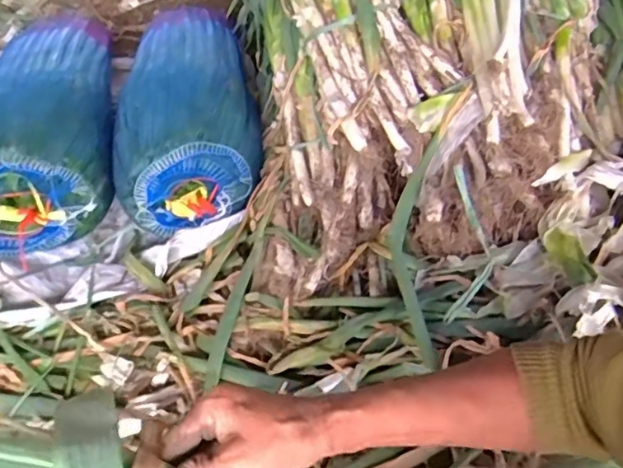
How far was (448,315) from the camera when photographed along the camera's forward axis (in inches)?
33.81

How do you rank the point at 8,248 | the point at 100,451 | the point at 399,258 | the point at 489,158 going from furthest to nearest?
the point at 8,248 > the point at 399,258 > the point at 489,158 > the point at 100,451

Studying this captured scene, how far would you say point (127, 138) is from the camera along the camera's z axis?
1.036 m

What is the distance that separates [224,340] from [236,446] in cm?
58.4

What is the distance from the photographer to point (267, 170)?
1125 mm

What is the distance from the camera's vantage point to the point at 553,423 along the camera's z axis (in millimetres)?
402

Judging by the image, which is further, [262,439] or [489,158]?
[489,158]

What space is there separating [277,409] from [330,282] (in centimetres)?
61.2

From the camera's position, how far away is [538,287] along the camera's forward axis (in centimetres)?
84.8

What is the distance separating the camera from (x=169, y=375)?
3.104 feet

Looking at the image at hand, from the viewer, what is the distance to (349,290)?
1.030 meters

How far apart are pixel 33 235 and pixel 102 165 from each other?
17.0 cm

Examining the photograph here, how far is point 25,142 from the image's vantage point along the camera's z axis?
3.134 ft

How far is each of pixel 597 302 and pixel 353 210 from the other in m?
0.406

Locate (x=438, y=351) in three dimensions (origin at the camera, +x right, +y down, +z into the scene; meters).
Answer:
(0.188, 0.171, 0.840)

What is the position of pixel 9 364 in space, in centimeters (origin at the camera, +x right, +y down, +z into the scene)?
(-48.4, 20.8, 95.8)

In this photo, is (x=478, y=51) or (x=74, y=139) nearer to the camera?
(x=478, y=51)

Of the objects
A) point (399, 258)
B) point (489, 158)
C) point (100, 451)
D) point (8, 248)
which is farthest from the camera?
point (8, 248)

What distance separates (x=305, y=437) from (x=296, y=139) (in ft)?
2.352

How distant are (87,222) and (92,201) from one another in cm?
4.5

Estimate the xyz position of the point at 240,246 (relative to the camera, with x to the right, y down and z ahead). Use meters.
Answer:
(-0.133, 0.023, 1.088)

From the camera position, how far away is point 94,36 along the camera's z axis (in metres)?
1.368

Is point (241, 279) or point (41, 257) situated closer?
point (241, 279)
